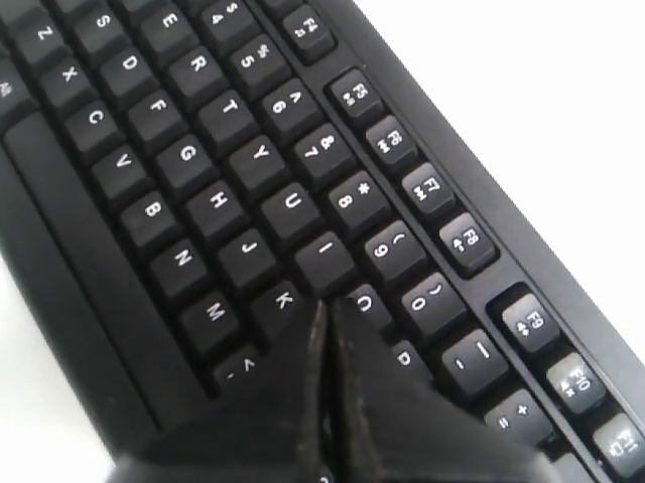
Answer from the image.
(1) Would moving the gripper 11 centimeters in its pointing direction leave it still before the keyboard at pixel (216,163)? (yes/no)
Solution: no
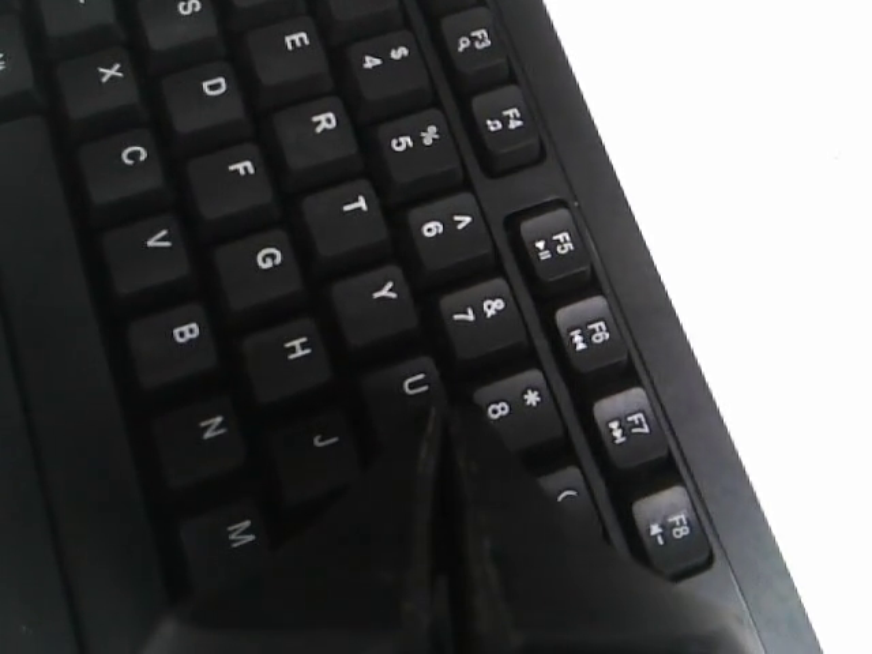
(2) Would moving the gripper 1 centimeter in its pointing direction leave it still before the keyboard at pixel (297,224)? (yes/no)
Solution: yes
